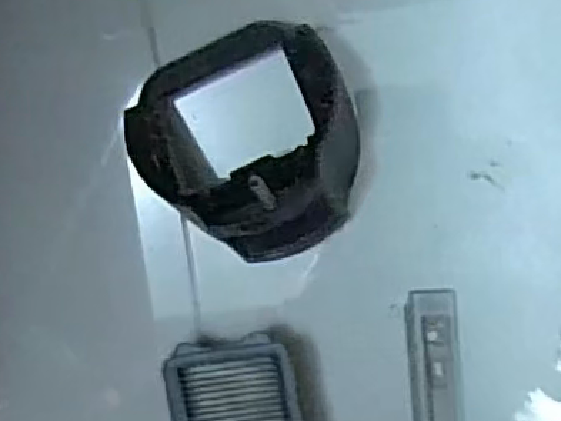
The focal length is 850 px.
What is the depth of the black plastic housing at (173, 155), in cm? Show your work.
Edges: (258, 21), (256, 263)
True size ~ 12.2 cm
Size in pixels = sqrt((258 - 256)**2 + (263 - 21)**2) = 242 px
Distance from the camera = focal length * true size / size in pixels = 850 * 12.2 / 242 = 42.9 cm
